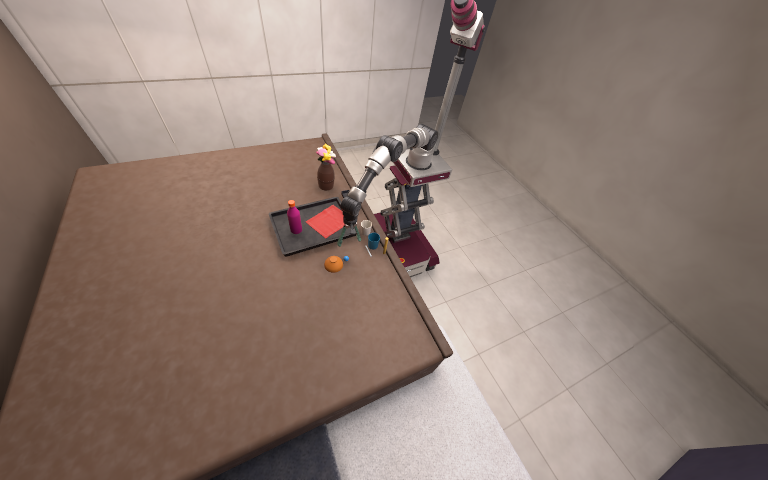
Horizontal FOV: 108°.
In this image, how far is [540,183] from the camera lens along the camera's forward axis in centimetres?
331.2

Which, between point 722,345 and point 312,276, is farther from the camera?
point 722,345

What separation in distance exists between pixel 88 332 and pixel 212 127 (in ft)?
7.263

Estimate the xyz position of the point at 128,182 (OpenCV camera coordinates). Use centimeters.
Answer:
(-156.4, -35.2, 172.4)

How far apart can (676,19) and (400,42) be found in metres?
2.159

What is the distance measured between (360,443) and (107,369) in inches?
41.00

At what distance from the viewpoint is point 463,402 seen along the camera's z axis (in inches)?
53.31

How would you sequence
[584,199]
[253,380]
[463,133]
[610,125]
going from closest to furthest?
[253,380] < [610,125] < [584,199] < [463,133]

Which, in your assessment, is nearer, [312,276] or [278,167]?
[312,276]

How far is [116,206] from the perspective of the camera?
159.5cm

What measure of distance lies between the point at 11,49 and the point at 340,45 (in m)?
2.248

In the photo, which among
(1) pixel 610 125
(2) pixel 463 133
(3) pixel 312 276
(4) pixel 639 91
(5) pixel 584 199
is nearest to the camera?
(3) pixel 312 276

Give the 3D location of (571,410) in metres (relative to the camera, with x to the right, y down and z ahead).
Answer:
(1.271, 1.155, 1.909)

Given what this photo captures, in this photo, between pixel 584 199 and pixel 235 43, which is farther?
pixel 584 199

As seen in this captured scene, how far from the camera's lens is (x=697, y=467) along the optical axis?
162.3 cm

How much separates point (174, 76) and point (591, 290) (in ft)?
13.397

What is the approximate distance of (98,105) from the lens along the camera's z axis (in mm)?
2278

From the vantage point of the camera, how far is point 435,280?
2.458 metres

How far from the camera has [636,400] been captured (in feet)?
6.562

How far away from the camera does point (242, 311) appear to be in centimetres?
129.1

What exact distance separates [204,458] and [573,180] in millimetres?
3550

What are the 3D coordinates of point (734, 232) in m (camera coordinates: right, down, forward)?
(2.506, -0.054, 2.014)

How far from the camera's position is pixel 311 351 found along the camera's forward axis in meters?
1.214
